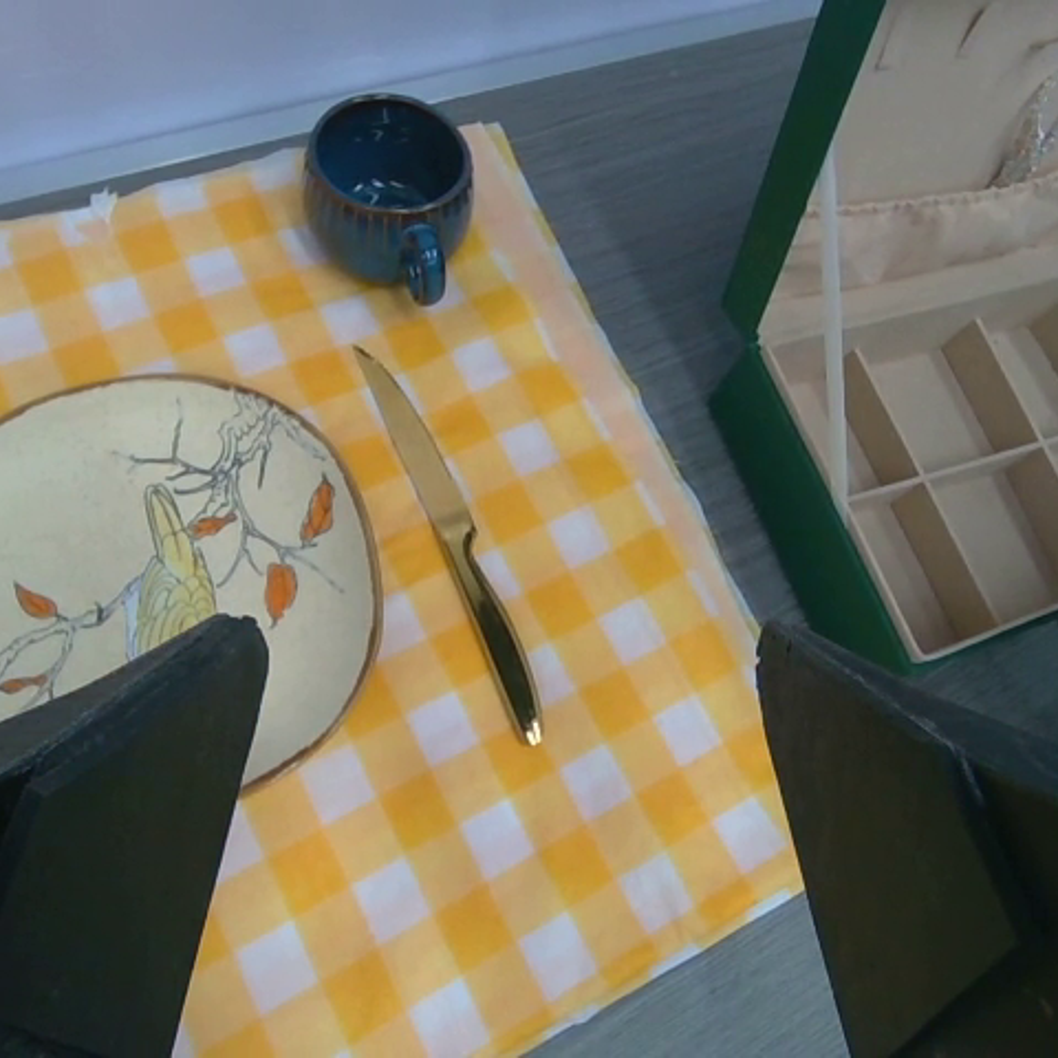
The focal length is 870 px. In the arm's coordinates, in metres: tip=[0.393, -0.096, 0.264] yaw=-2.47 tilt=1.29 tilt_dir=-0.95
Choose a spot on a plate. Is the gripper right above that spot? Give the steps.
Plate: pixel (104, 571)
Going straight down, the gripper lands at: (429, 800)
Offset right in the picture ≈ -0.143 m
Offset up in the picture ≈ 0.092 m
Picture right, in the arm's axes = (cos(yaw), sin(yaw)) = (cos(-2.47), sin(-2.47)) = (-0.783, -0.622)
Picture up, in the arm's axes = (-sin(yaw), cos(yaw)) = (0.622, -0.783)
Move = offset right × picture right + offset up × picture up = -0.143 × (-0.783, -0.622) + 0.092 × (0.622, -0.783) = (0.169, 0.017) m
Target = tip + move = (0.393, -0.096) + (0.169, 0.017) = (0.562, -0.079) m
Distance to move = √(0.169² + 0.017²) = 0.170 m
Lined up (within 0.02 m)? 0.170 ≥ 0.02, so no
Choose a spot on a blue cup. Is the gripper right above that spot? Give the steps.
Blue cup: pixel (389, 175)
Going straight down, the gripper lands at: (429, 800)
Offset right in the picture ≈ -0.034 m
Offset up in the picture ≈ 0.316 m
Picture right, in the arm's axes = (cos(yaw), sin(yaw)) = (cos(-2.47), sin(-2.47)) = (-0.783, -0.622)
Picture up, in the arm's axes = (-sin(yaw), cos(yaw)) = (0.622, -0.783)
Move = offset right × picture right + offset up × picture up = -0.034 × (-0.783, -0.622) + 0.316 × (0.622, -0.783) = (0.223, -0.226) m
Target = tip + move = (0.393, -0.096) + (0.223, -0.226) = (0.616, -0.322) m
Distance to move = √(0.223² + (-0.226)²) = 0.317 m
Lined up (within 0.02 m)? 0.317 ≥ 0.02, so no
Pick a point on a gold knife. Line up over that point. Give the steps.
Gold knife: pixel (452, 541)
Going straight down, the gripper lands at: (429, 800)
Offset right in the picture ≈ 0.007 m
Offset up in the picture ≈ 0.118 m
Picture right, in the arm's axes = (cos(yaw), sin(yaw)) = (cos(-2.47), sin(-2.47)) = (-0.783, -0.622)
Picture up, in the arm's axes = (-sin(yaw), cos(yaw)) = (0.622, -0.783)
Move = offset right × picture right + offset up × picture up = 0.007 × (-0.783, -0.622) + 0.118 × (0.622, -0.783) = (0.068, -0.097) m
Target = tip + move = (0.393, -0.096) + (0.068, -0.097) = (0.461, -0.193) m
Distance to move = √(0.068² + (-0.097)²) = 0.118 m
Already lined up (within 0.02 m)? 0.118 ≥ 0.02, so no
